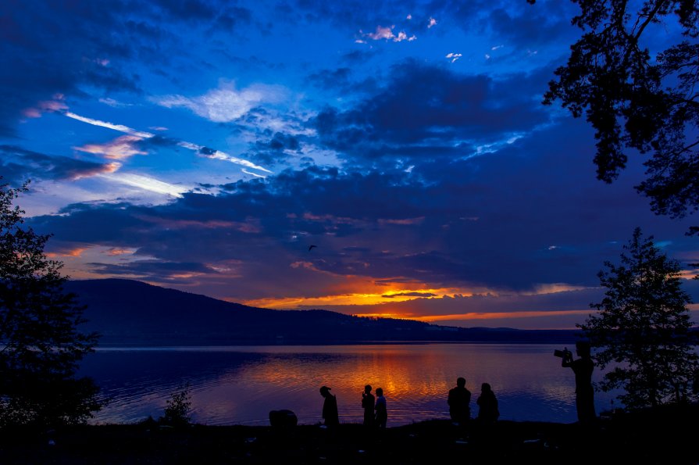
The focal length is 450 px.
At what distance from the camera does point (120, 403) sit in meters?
64.9

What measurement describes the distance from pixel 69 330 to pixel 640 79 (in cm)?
2823

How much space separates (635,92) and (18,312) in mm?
29046

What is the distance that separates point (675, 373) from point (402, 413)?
121 ft

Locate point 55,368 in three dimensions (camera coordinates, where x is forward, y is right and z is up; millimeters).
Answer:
(23609, -15557, -7199)

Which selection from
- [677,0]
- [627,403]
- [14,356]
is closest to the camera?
[677,0]

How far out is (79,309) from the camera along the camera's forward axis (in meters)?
24.2

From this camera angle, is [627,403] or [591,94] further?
[627,403]

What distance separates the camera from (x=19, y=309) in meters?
23.5

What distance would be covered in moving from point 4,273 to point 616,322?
36.1 m

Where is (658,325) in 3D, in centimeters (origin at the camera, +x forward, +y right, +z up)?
(2755, 1912, -574)

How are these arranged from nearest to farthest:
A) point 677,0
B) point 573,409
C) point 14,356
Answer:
point 677,0, point 14,356, point 573,409

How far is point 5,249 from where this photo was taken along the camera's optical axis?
2442cm

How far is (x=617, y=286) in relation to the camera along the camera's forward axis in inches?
1150

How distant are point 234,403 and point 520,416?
4007 cm

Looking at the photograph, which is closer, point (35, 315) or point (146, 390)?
point (35, 315)

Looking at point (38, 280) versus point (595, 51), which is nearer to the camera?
point (595, 51)

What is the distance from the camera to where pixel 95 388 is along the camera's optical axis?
82.3 ft

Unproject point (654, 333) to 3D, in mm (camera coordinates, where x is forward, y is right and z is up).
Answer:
(27328, 18678, -6178)

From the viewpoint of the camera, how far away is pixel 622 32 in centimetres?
1215

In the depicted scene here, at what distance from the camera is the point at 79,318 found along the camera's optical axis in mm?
26469

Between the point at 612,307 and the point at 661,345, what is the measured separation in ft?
12.5

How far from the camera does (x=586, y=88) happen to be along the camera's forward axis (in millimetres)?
13133
